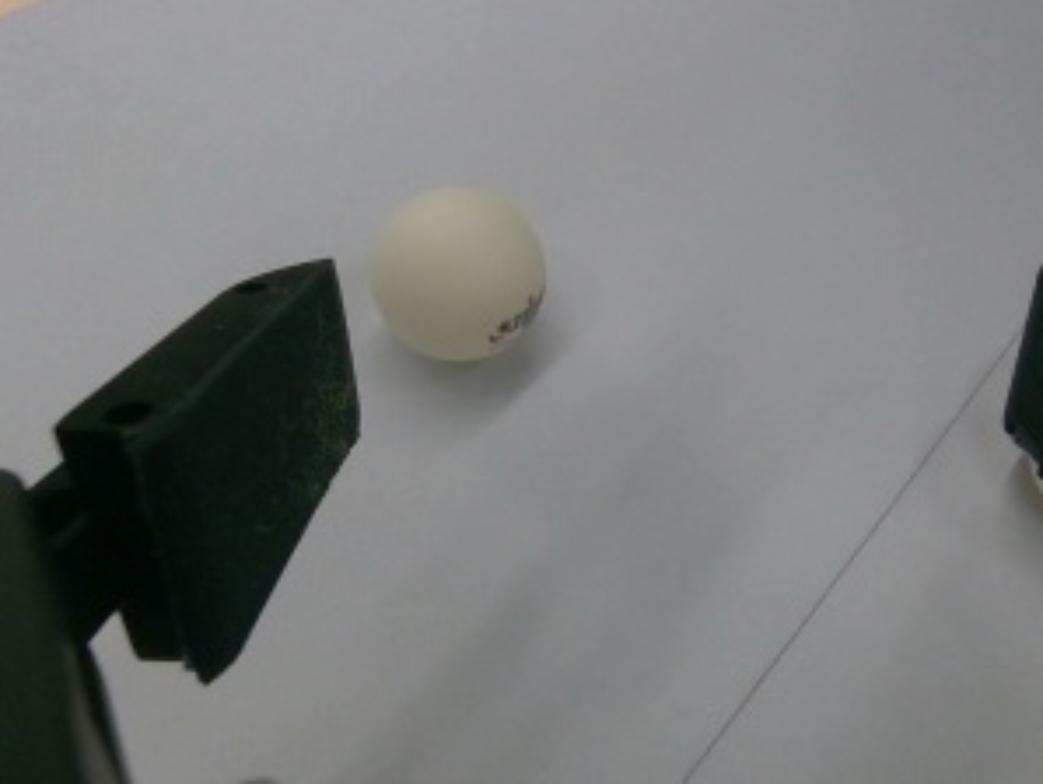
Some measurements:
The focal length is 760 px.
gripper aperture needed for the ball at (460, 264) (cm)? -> ~3.8 cm
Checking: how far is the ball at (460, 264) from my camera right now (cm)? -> ~16.2 cm
